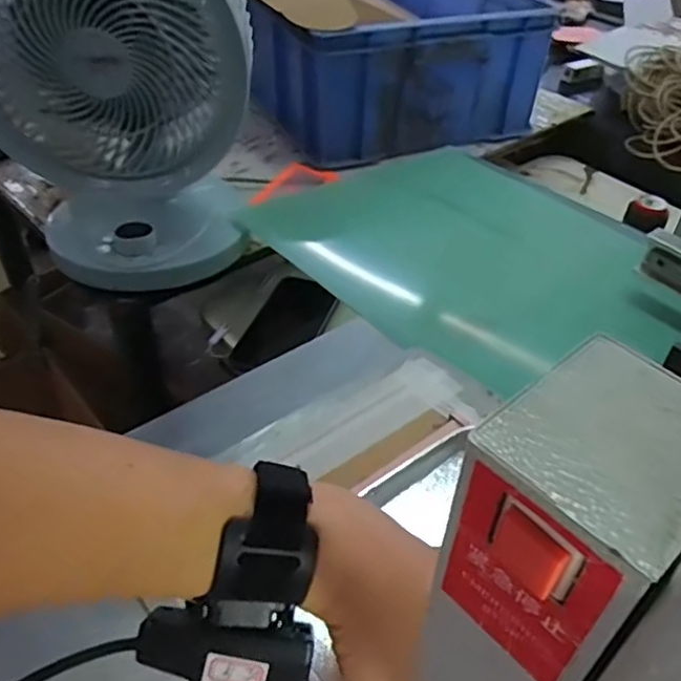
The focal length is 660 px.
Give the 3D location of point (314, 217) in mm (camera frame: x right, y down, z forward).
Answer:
(-27, -131, 706)

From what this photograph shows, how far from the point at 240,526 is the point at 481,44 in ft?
2.353

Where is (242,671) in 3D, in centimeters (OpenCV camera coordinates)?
(-3.9, 13.2, 26.4)

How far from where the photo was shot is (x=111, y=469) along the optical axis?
0.780 ft

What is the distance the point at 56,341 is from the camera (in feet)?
3.461

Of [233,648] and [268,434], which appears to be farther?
[268,434]

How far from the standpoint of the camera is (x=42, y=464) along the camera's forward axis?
0.225 metres

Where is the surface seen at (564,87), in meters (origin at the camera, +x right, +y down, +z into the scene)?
(0.397, -0.448, 1.149)

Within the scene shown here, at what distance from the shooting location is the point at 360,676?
26.2 centimetres

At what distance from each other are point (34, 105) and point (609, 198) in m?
0.725

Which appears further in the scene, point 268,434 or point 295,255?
point 295,255

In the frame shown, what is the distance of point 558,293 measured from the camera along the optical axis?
0.771 metres

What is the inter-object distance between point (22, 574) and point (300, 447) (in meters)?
0.217

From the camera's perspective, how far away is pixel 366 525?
26.2 centimetres

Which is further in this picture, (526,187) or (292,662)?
(526,187)

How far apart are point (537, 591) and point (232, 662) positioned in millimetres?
176

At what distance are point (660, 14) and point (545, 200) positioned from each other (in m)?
0.637

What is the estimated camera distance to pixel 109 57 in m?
0.525

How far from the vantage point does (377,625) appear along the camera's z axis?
0.852 ft

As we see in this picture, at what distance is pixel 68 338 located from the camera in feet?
3.417

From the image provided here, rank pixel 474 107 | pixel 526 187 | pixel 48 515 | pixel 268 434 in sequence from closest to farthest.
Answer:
1. pixel 48 515
2. pixel 268 434
3. pixel 526 187
4. pixel 474 107

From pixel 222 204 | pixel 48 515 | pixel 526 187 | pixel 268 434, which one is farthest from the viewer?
pixel 526 187

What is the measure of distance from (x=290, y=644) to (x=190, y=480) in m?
0.082
